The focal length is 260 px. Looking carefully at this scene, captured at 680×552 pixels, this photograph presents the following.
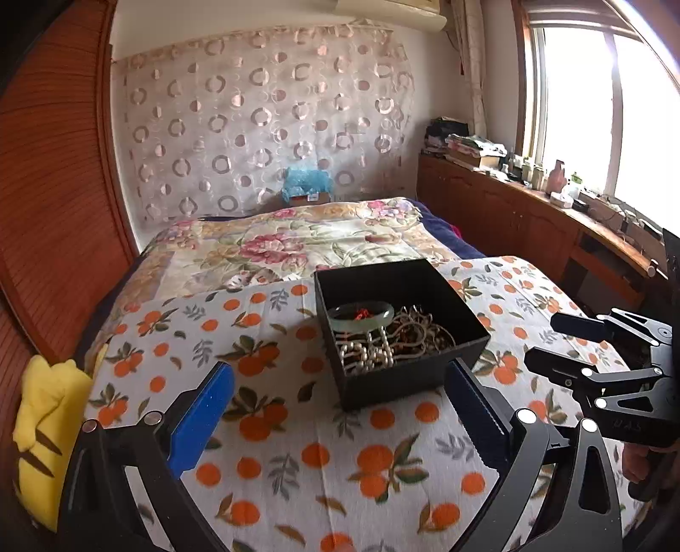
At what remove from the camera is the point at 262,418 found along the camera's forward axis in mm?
192

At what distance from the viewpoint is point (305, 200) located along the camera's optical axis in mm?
1765

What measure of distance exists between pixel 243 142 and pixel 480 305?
190.2 cm

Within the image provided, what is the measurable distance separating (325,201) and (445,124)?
117.2 cm

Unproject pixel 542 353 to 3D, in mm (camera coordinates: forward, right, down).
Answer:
(129, 133, 43)

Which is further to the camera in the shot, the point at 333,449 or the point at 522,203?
the point at 522,203

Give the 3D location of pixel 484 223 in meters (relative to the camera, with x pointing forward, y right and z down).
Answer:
(1.472, 0.938, -0.426)

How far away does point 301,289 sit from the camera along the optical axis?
33.0cm

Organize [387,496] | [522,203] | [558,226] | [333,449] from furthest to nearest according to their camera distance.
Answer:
[522,203] > [558,226] > [333,449] > [387,496]

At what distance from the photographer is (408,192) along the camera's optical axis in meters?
2.142

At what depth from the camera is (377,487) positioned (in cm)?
14.6

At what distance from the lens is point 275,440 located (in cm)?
17.6

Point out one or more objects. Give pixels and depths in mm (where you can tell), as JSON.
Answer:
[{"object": "orange-print cloth", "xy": [297, 446], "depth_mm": 173}, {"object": "wooden cabinet", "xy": [531, 229], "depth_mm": 1117}, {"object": "pearl string", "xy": [373, 352]}, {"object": "pale green bangle", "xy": [361, 319]}, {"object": "floral quilt", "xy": [297, 242], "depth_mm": 1068}, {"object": "black open box", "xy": [463, 316], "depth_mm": 222}]

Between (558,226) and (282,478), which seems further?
(558,226)

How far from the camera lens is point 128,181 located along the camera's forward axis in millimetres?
1415

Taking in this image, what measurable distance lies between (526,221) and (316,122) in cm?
157.5

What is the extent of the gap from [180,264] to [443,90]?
2339 millimetres

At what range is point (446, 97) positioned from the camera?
1681mm
